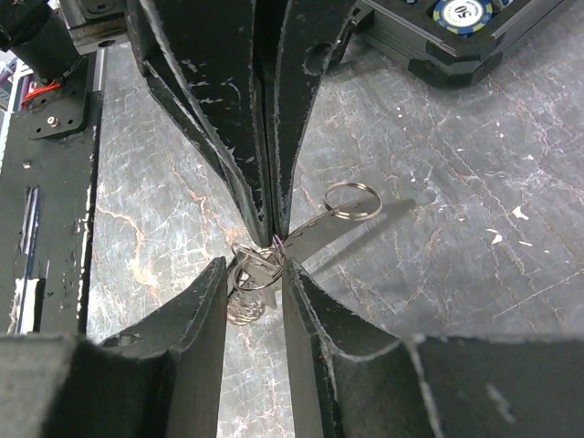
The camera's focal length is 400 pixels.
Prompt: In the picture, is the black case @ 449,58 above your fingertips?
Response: Yes.

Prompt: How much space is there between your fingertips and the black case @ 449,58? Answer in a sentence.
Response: Right now, the black case @ 449,58 is 23.1 cm from the gripper tips.

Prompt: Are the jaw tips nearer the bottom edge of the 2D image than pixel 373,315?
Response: No.

